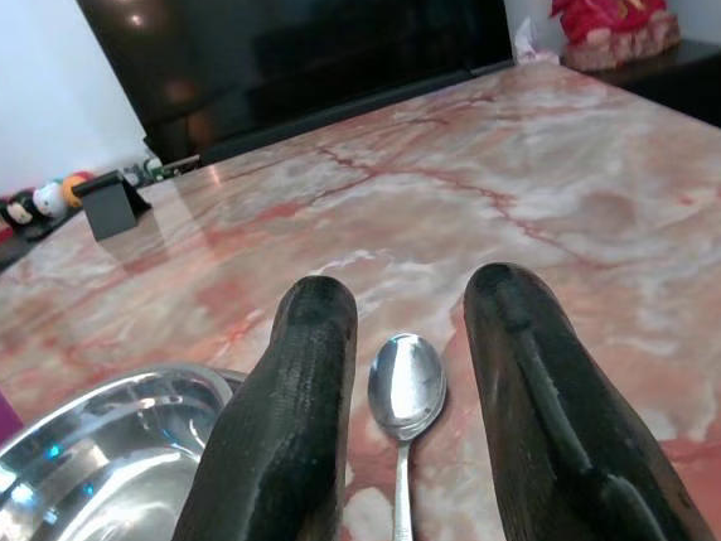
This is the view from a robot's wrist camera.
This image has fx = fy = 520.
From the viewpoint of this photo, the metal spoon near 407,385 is 245 mm away.
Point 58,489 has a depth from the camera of 255 mm.
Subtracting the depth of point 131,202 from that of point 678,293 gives -492 mm.
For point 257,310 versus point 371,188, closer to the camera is point 257,310.
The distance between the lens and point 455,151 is 559 mm.
